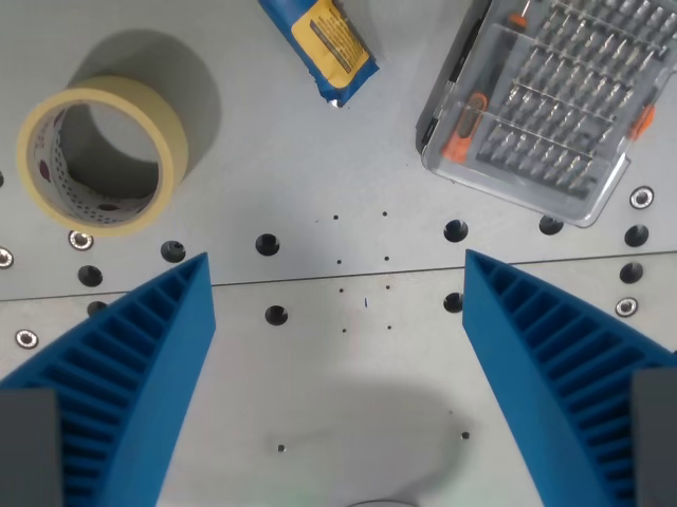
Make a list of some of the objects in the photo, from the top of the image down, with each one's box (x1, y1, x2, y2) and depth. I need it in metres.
- screwdriver bit set case: [422, 0, 677, 227]; 0.419 m
- blue yellow snack wrapper: [259, 0, 379, 107]; 0.390 m
- beige masking tape roll: [17, 76, 188, 237]; 0.414 m

